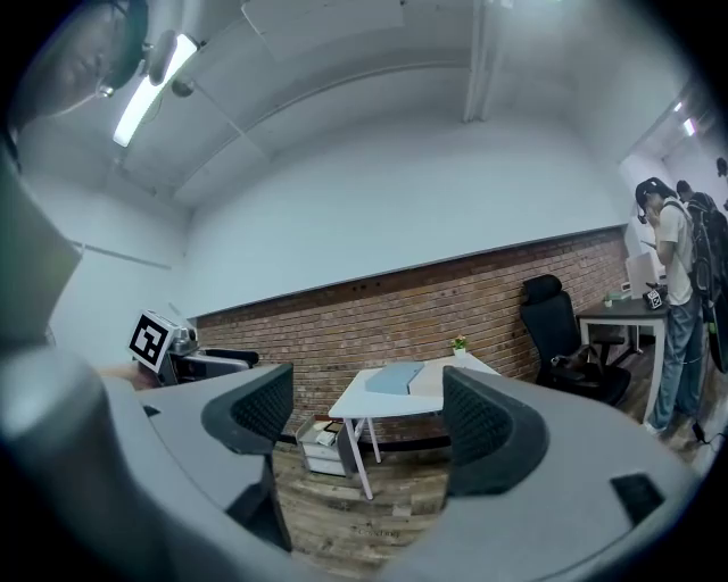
> How far off is the spot at pixel column 523, row 319 from whoever took this picture? Answer in feet.
2.9
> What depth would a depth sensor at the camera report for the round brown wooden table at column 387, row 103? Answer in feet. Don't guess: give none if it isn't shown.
none
> Is the spot at pixel column 396, row 298 more distant from the camera than 7 feet?
Nope.
